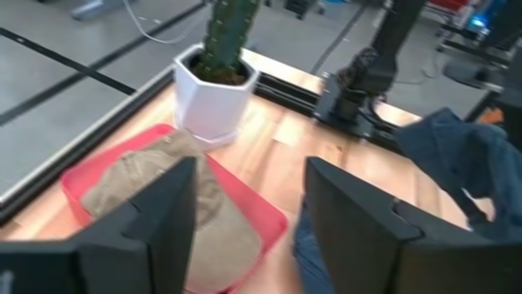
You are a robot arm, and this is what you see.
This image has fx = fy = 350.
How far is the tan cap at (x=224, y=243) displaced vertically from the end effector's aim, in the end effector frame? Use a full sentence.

In the wrist camera image, the vertical offset of the tan cap at (x=224, y=243) from the gripper's pointing line is 24 cm down.

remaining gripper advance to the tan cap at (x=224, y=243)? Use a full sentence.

Measured along the approach axis, the fingertips are short of the tan cap at (x=224, y=243) by 25 cm.

